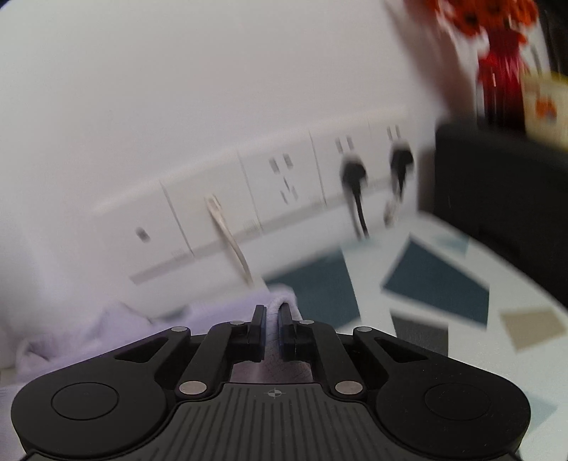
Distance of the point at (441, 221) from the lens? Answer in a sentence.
From the look of it, the point at (441, 221) is 33.3 centimeters from the camera.
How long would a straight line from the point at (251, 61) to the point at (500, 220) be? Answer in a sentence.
From the point at (251, 61) to the point at (500, 220) it is 34.1 centimeters.
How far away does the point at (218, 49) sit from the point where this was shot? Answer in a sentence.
Relative to the camera, the point at (218, 49) sits at a depth of 20.5 centimeters.
